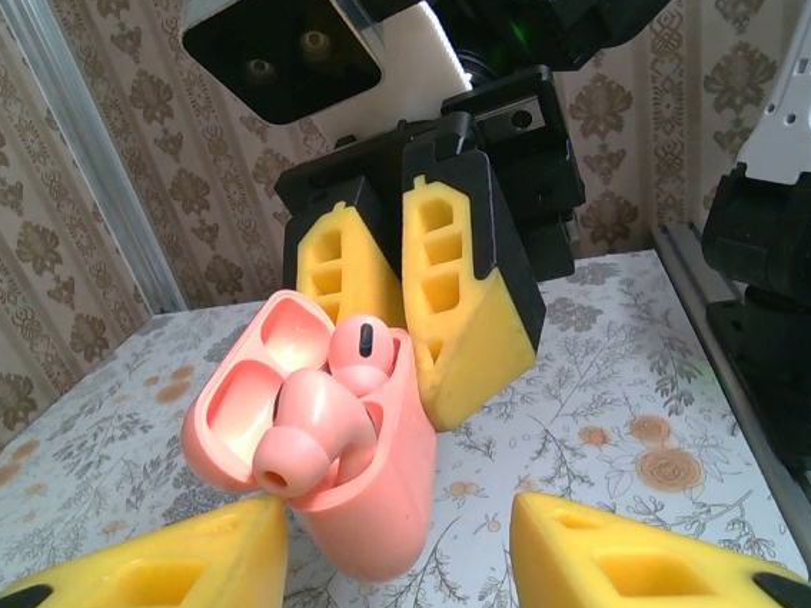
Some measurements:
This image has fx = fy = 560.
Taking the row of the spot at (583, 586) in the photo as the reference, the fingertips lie above it.
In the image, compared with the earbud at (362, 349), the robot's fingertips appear lower.
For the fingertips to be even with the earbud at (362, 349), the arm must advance 4 cm.
